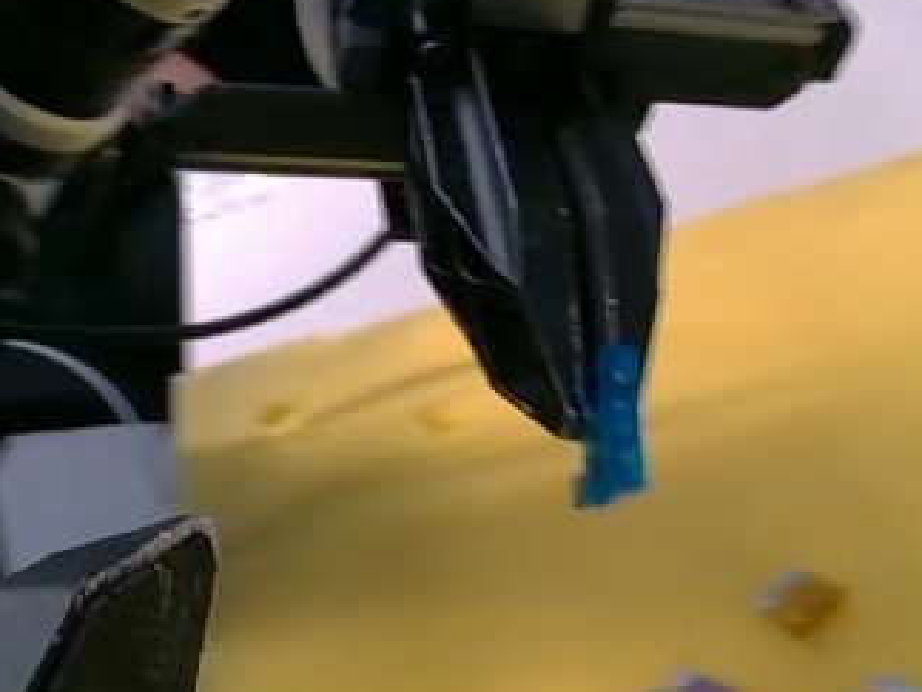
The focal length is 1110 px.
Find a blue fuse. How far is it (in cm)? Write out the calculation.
Position in the image: (613, 431)
Edge pixels: (610, 346), (610, 502)
Size in pixels = 502 - 346 = 156 px
Actual size ≈ 1.9 cm
Distance = focal length * actual size / size in pixels = 1110 * 1.9 / 156 = 13.5 cm
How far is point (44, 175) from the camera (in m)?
0.305
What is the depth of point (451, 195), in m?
0.158
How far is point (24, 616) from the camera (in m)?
0.072
